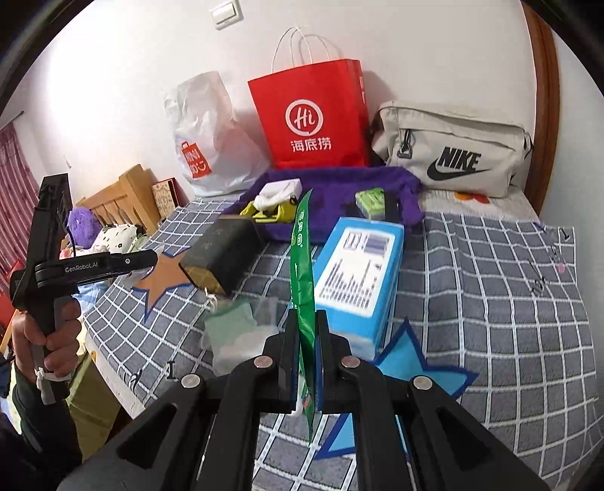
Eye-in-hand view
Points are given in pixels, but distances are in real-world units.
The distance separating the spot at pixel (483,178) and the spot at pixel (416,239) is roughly 22.7 centimeters.
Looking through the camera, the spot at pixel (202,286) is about 34.0 centimeters away.
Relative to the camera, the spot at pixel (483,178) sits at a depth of 34.6 centimeters.
